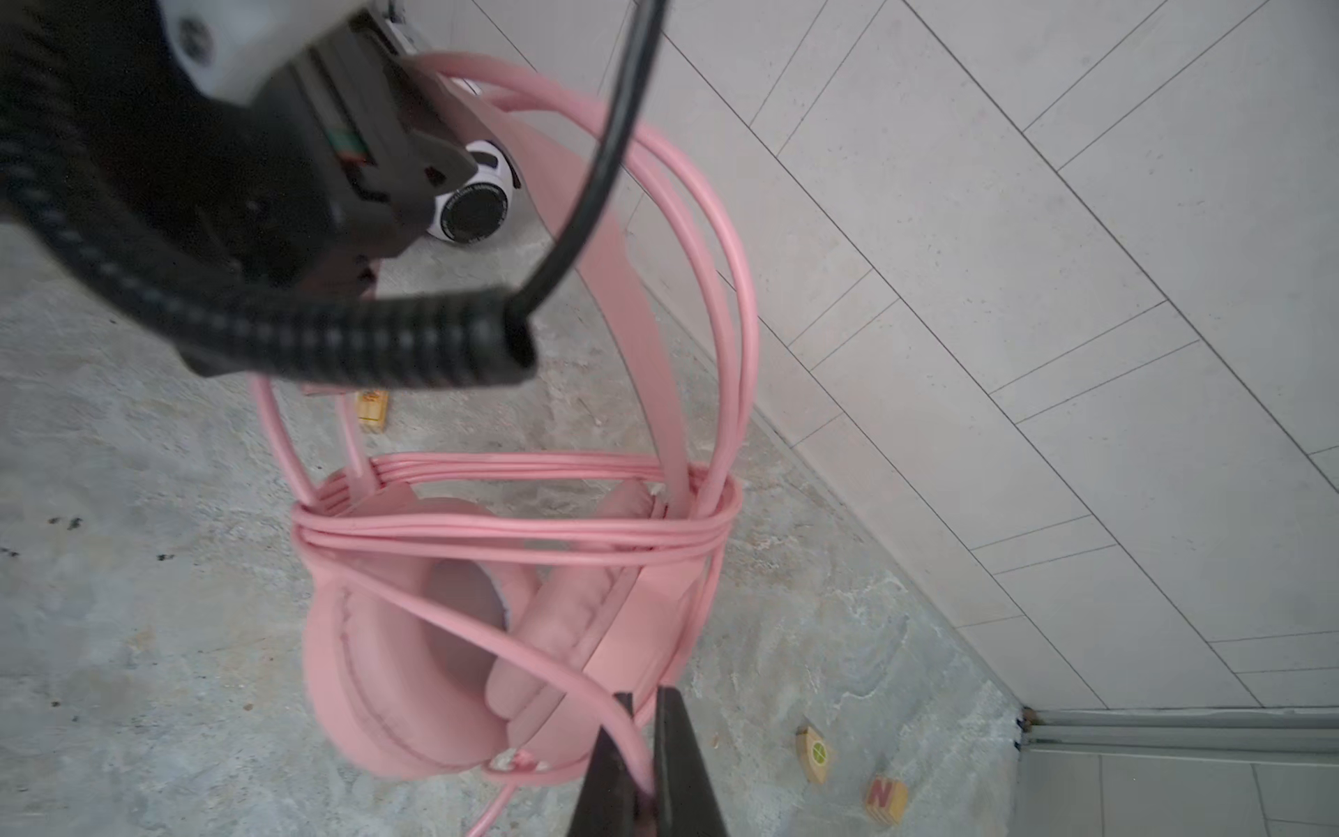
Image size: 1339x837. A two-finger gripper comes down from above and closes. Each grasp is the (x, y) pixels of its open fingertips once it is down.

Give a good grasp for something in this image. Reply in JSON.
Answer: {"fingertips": [[803, 795], [809, 716]]}

